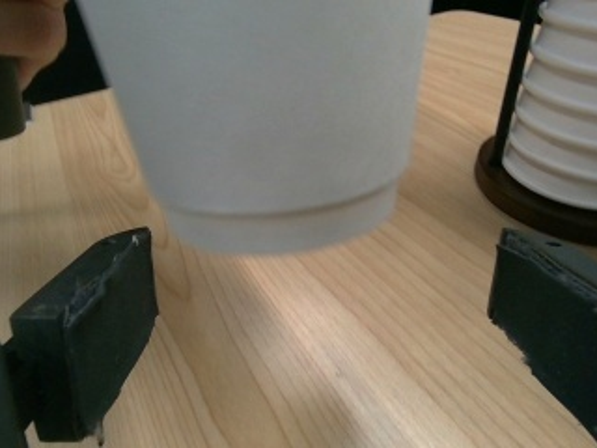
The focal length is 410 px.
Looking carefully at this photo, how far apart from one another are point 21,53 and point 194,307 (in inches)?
4.39

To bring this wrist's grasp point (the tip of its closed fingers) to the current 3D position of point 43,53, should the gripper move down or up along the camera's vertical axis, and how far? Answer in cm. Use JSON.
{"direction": "up", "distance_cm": 5.8}

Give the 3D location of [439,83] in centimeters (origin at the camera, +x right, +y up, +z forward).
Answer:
(12.3, 12.4, 35.8)

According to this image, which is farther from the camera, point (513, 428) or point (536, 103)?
point (536, 103)

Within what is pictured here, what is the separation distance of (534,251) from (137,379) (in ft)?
0.452

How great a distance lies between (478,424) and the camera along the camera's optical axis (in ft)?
0.435

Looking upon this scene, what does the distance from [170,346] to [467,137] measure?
23.2 cm

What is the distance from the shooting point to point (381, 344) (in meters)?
0.157

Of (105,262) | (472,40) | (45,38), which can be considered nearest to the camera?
(105,262)

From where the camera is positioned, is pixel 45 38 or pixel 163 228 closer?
pixel 45 38

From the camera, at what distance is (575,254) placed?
0.268ft

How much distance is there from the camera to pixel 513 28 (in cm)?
47.0

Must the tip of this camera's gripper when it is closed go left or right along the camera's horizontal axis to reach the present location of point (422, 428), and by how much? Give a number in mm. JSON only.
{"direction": "right", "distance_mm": 35}

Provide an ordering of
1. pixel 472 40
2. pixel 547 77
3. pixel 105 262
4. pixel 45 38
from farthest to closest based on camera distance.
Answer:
pixel 472 40
pixel 547 77
pixel 45 38
pixel 105 262

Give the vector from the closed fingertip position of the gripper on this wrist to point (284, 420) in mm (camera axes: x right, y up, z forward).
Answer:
(-10, -60, 23)

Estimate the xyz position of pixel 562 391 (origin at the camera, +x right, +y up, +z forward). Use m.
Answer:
(0.048, -0.030, 0.075)

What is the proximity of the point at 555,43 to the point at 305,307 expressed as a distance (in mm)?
156

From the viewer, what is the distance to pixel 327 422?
135 mm

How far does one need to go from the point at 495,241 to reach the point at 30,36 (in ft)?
0.661

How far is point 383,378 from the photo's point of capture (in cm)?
14.6

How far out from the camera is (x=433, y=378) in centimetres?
14.6

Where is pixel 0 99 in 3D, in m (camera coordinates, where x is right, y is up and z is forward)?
(-0.092, 0.039, 0.122)

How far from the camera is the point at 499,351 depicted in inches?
6.01

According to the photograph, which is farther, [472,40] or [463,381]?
[472,40]

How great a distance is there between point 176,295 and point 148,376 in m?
0.040

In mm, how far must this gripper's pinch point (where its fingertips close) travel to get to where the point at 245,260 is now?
91

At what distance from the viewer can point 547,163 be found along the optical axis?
19.2 centimetres
